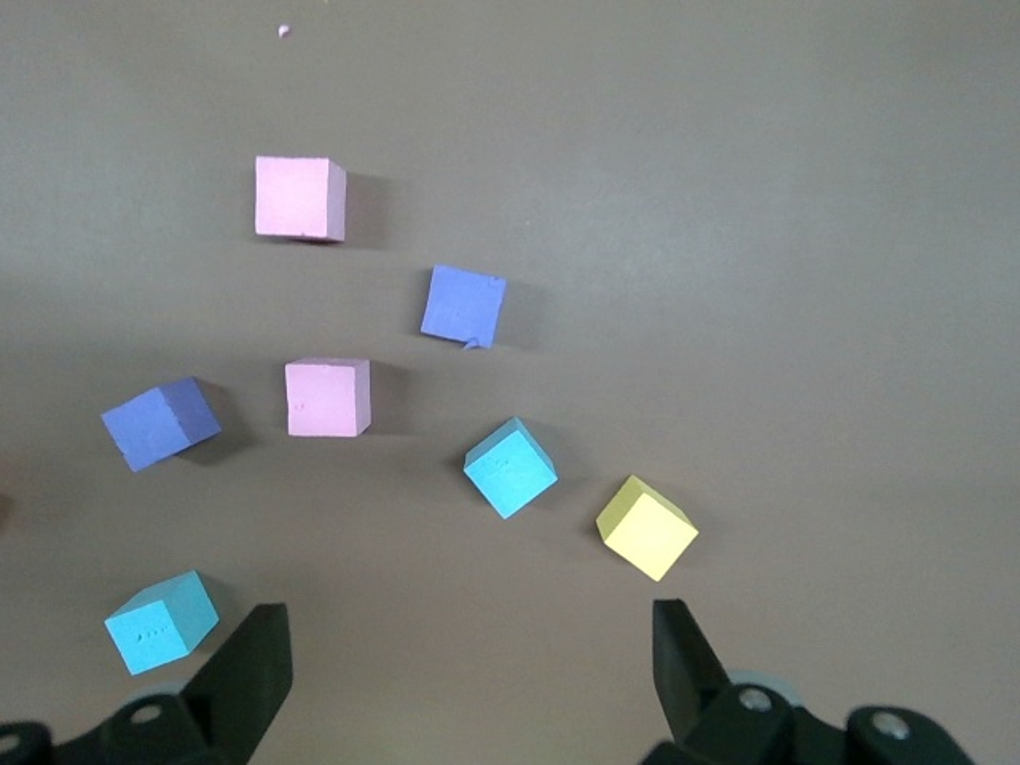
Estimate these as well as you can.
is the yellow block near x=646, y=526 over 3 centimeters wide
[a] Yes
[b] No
[a]

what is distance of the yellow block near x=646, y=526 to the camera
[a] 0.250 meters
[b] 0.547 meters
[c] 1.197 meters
[b]

